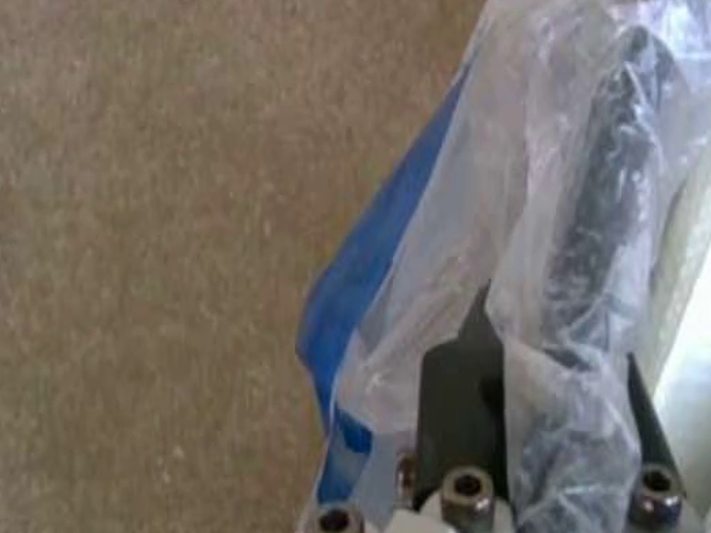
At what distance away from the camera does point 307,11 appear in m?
0.576

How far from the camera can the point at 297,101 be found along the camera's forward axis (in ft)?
1.757

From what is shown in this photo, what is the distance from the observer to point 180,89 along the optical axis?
530 mm

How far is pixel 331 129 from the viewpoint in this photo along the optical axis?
0.527 meters

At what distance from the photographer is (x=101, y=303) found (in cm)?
45.0

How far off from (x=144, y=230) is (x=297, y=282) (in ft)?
0.344

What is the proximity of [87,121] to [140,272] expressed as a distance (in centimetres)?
10.5

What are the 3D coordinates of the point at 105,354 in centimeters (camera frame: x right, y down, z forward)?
(-15.3, 4.2, 43.6)

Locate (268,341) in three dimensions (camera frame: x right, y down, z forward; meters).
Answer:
(-0.056, 0.038, 0.447)

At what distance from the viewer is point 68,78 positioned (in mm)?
525

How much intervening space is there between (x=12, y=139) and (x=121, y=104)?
0.072m

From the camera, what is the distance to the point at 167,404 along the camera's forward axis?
42.4cm

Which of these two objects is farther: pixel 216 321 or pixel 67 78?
pixel 67 78

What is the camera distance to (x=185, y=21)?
1.835ft

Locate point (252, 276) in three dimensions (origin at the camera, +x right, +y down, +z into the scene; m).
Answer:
(-0.068, 0.006, 0.467)

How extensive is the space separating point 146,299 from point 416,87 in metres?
0.246

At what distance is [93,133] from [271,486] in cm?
23.6

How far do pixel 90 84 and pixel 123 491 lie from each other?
9.39 inches

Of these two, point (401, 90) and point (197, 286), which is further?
point (401, 90)

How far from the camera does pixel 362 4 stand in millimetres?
587
